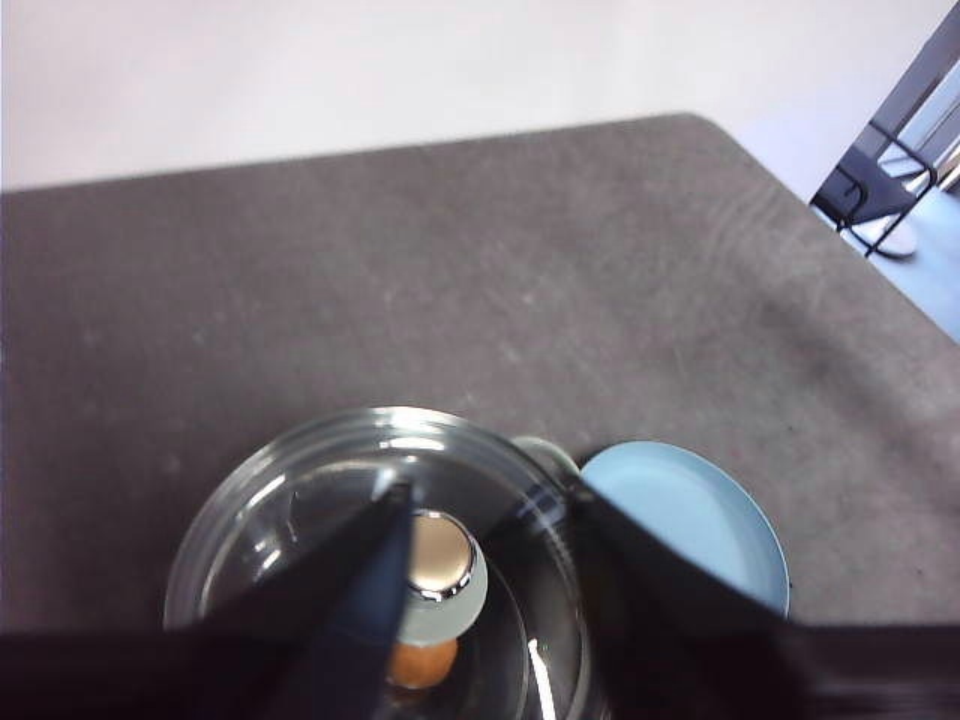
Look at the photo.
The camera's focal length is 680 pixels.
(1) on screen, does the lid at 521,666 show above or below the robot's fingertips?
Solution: In the camera image, the lid at 521,666 is below the robot's fingertips.
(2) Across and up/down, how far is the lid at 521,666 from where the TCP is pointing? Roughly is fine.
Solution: The lateral and vertical move bringing the gripper in line with the lid at 521,666 is 2 centimetres right and 25 centimetres down.
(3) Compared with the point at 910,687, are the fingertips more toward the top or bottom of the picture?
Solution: The fingertips are closer to the top edge than the point at 910,687.
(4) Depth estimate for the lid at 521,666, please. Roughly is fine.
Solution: The lid at 521,666 sits 42 centimetres from the camera.
